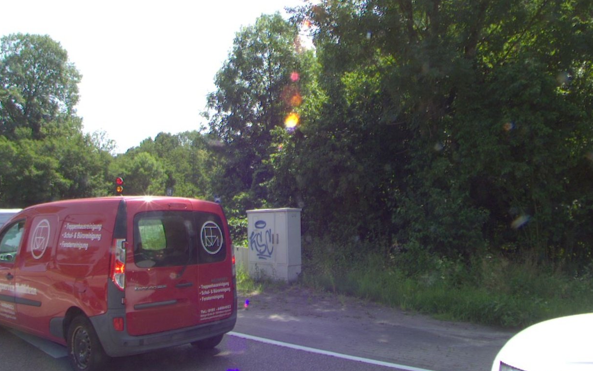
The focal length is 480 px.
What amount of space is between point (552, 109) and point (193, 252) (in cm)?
930

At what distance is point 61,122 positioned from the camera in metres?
61.9

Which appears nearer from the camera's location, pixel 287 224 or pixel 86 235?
pixel 86 235

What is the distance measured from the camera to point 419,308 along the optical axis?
822cm

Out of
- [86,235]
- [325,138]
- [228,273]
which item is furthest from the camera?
[325,138]

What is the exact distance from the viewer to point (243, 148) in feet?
61.1

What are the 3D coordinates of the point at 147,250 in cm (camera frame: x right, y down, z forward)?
(-145, 60, 451)

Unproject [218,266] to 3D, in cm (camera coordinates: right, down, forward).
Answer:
(-86, 85, 517)

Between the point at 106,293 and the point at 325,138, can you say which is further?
the point at 325,138

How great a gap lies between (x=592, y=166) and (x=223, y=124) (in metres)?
12.8

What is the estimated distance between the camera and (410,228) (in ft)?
37.7

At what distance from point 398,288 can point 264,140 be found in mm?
10735

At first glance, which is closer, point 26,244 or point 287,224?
point 26,244

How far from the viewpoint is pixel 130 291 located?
4310mm

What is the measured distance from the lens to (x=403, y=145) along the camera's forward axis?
13485 millimetres

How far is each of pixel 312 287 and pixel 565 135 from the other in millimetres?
6707

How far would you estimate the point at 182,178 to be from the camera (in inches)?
3083

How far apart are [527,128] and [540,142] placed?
3.96ft

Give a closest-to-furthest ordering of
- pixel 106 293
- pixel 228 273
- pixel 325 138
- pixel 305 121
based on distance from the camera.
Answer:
pixel 106 293
pixel 228 273
pixel 325 138
pixel 305 121

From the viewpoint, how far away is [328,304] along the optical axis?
8.77 meters

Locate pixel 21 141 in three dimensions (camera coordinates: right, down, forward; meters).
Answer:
(-30.16, -4.69, 50.62)

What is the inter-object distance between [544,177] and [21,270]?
1067 centimetres

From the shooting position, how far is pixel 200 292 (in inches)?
194
